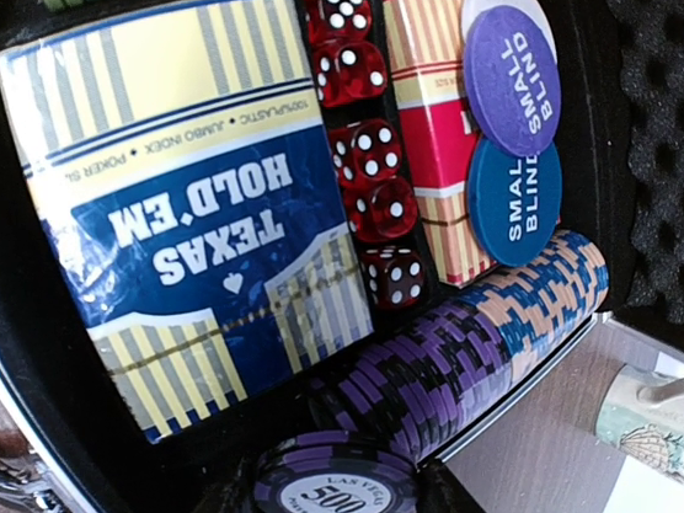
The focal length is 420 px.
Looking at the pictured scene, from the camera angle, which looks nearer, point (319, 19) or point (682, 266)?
point (319, 19)

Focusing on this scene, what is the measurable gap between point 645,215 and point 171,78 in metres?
0.182

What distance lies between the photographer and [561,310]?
0.429ft

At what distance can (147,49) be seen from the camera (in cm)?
6.8

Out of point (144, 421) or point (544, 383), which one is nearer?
point (144, 421)

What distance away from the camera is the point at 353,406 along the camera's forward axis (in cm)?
9.9

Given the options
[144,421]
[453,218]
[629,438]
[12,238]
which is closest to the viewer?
[12,238]

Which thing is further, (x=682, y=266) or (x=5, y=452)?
(x=682, y=266)

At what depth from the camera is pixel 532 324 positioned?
0.123m

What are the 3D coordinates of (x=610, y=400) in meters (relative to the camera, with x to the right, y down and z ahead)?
(0.234, 0.124, 0.296)

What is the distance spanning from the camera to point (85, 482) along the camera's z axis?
2.54 inches

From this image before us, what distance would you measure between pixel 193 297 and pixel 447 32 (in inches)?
3.84

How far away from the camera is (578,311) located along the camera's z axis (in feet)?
0.448

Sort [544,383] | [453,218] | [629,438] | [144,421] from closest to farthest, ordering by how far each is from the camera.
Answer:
[144,421], [453,218], [544,383], [629,438]

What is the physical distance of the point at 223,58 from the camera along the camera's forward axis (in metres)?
0.077

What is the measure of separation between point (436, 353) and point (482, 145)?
0.059 m

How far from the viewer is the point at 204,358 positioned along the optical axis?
87 millimetres

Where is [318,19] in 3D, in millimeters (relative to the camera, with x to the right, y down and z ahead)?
(-6, -59, 92)

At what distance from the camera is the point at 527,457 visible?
0.237 meters

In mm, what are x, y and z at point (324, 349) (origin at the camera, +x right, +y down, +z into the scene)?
(-4, 23, 103)

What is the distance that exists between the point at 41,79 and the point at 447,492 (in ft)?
0.369

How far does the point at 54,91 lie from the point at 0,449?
0.099 m

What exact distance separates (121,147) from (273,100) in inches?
1.31
